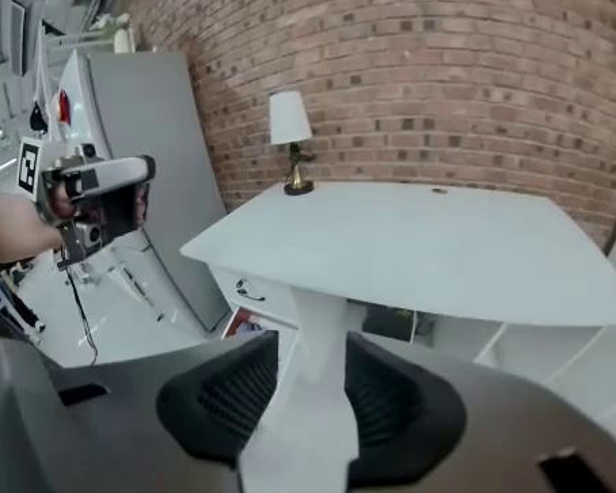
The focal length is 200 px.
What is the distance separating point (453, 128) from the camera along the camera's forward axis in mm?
569

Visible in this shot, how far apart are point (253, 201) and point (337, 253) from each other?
520 millimetres

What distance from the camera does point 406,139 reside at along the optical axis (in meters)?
0.666

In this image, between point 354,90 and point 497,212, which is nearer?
point 497,212

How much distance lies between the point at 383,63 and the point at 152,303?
1.924m

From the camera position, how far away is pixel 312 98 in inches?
27.83

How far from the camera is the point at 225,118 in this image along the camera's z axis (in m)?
0.908

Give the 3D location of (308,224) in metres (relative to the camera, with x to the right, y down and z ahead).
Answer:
(0.002, -0.064, 0.602)

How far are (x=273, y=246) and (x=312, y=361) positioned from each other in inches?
23.38

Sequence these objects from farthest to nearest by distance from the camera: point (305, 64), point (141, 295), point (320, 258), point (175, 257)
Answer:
point (141, 295) → point (175, 257) → point (305, 64) → point (320, 258)

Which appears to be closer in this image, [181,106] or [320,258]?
[320,258]

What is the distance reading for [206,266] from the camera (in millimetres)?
1114

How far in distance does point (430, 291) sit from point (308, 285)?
0.234 m

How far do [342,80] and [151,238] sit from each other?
40.38 inches

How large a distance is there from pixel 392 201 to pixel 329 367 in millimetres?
735

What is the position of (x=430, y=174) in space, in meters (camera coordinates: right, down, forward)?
(0.484, -0.278, 0.701)

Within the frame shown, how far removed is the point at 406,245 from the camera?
1.503 feet

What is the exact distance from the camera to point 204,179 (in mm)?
1009

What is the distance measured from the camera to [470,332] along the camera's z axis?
1.564ft

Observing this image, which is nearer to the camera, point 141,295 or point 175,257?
point 175,257

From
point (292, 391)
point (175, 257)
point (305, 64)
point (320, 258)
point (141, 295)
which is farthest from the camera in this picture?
point (141, 295)

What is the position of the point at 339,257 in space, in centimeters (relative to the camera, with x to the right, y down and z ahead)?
(7.2, 2.5, 46.0)

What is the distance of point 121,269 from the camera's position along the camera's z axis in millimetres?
1115
